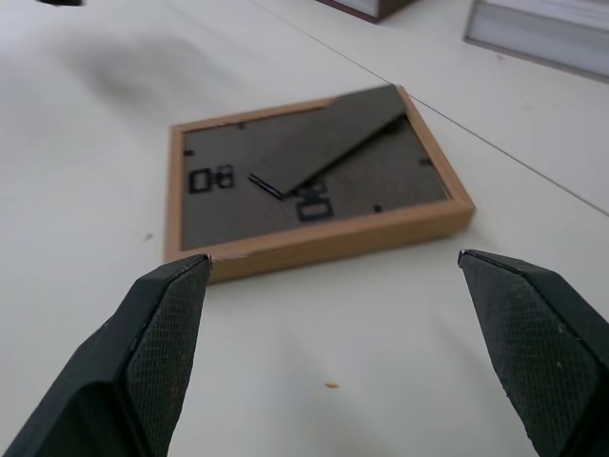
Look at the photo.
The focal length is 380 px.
Q: At what distance from the camera does the spot at pixel 298,166 appear, in meters?
A: 0.214m.
Q: Find the prop leg and give the pixel. It may not be in the frame, in which case answer "absent".
A: 328,133
Q: What distance is the spot at pixel 407,194 from the camera at, in meters?
A: 0.198m.
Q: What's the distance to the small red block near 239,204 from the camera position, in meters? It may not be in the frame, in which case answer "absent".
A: absent
